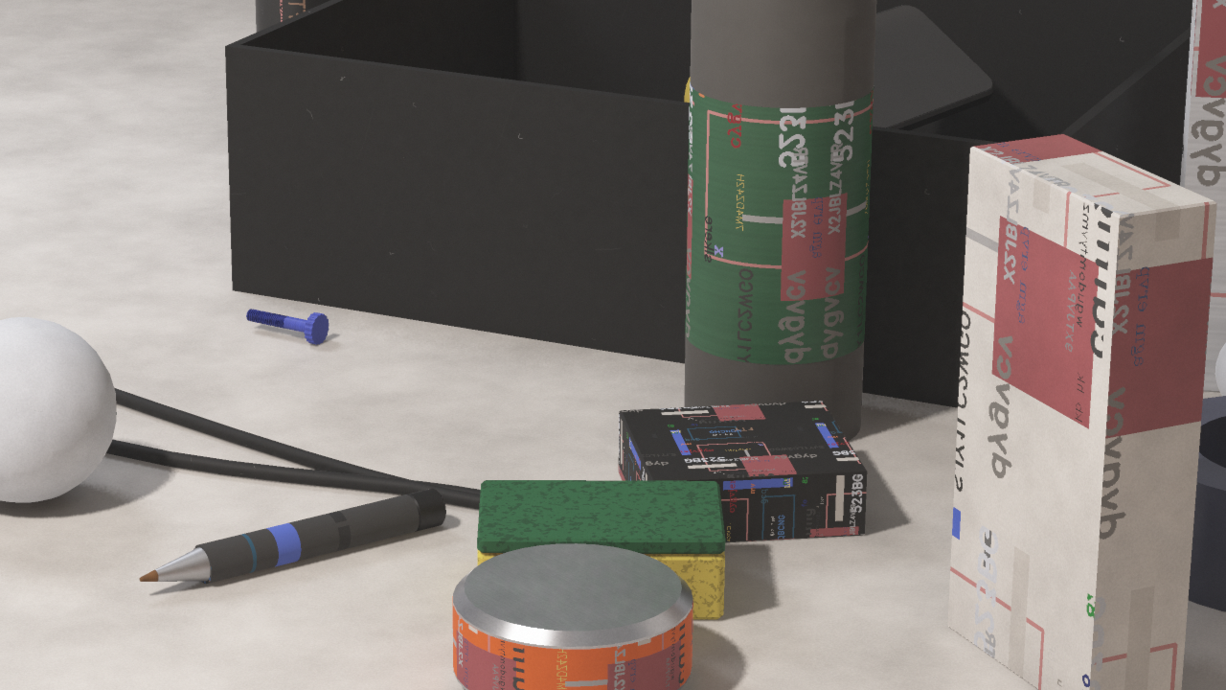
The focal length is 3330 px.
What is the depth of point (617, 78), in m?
1.803
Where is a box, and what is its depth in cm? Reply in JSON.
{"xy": [1078, 415], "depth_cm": 113.1}
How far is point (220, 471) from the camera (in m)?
1.364
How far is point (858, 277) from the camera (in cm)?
138.9
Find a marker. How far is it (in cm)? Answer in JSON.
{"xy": [305, 539], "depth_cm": 127.6}
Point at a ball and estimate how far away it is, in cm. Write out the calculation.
Pixel: (50, 409)
Opposite edges: (58, 324), (58, 495)
Apparent size = 495 - 324 = 171 px
Physical size ≈ 6.8 cm
Distance from the camera = focal length * physical size / apparent size = 3330 * 6.8 / 171 = 132.4 cm
